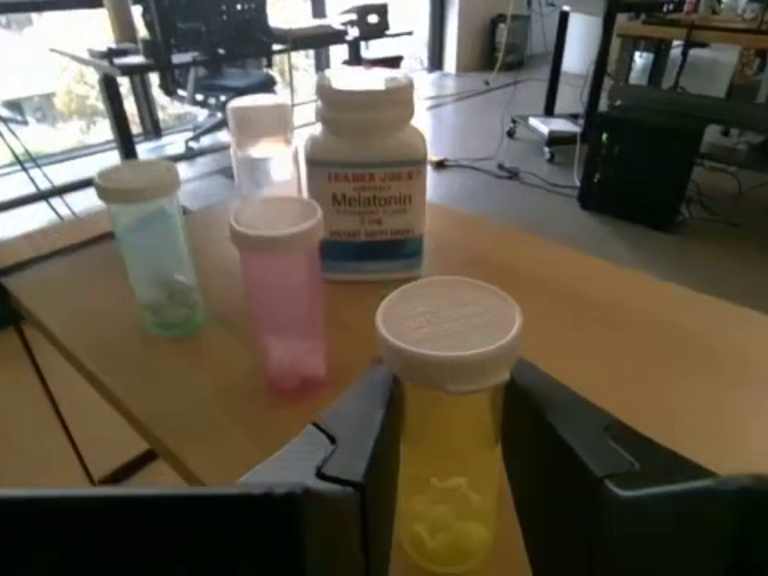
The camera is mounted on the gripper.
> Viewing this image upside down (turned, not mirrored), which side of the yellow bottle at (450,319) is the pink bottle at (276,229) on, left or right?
right
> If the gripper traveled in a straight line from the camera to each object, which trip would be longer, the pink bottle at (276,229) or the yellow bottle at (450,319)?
the pink bottle
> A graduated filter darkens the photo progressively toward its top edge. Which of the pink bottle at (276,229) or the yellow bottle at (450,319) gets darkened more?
the pink bottle
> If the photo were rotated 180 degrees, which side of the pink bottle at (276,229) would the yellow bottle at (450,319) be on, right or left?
left
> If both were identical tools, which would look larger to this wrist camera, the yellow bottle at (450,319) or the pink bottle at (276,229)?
the yellow bottle
